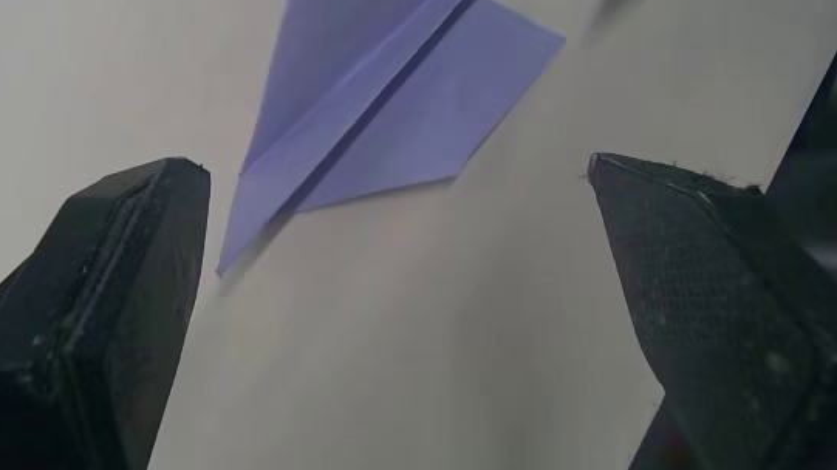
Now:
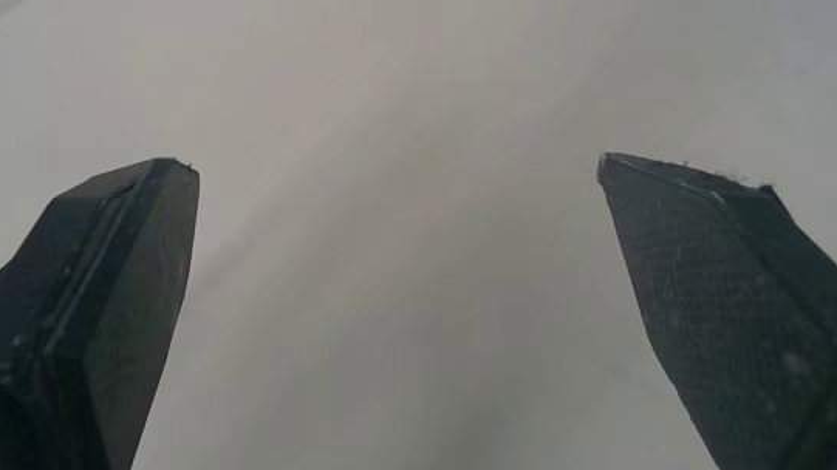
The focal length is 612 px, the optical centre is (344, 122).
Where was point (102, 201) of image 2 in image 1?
on the gripper
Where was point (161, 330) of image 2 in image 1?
on the gripper
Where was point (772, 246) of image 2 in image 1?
on the gripper
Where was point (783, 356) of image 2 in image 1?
on the gripper
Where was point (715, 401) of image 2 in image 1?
on the gripper
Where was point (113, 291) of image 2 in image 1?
on the gripper
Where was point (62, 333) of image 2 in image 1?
on the gripper
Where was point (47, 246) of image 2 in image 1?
on the gripper
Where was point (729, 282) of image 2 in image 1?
on the gripper
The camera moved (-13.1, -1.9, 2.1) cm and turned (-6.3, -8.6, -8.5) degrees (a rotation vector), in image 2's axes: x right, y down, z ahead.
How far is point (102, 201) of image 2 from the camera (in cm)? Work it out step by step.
Same point in image 1: it moves with the camera, so can't triangulate
Depth ≈ 7.2 cm
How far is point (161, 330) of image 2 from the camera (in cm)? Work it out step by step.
Same point in image 1: it moves with the camera, so can't triangulate
Depth ≈ 7.9 cm
